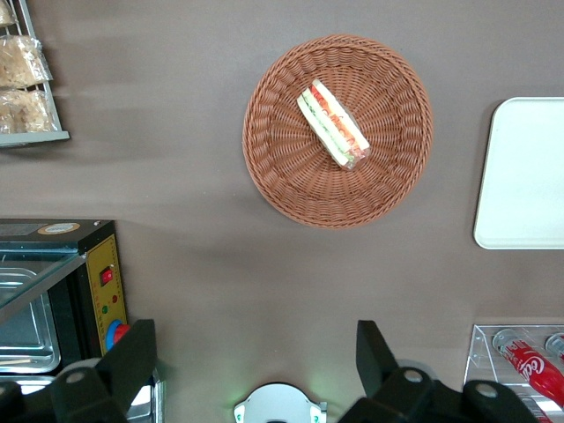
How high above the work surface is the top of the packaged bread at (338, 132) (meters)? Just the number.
0.129
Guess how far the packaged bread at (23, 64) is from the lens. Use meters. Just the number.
0.520
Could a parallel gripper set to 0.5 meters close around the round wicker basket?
yep
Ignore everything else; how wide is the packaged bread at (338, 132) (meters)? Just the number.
0.052
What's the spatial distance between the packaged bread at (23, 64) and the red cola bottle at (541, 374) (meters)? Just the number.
0.983
